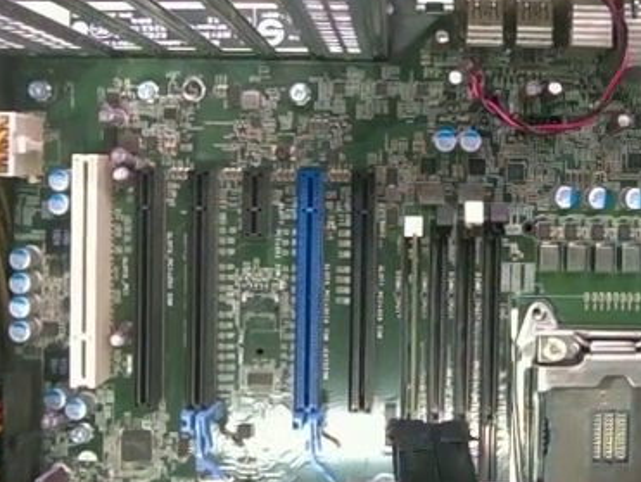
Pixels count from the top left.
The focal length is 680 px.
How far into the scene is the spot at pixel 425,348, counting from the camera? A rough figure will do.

263 millimetres.

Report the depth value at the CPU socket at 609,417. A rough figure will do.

255 millimetres.

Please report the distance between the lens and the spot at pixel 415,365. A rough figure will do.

264 millimetres.

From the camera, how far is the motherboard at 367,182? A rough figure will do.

256 millimetres.

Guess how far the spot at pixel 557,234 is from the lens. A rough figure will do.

254 millimetres.

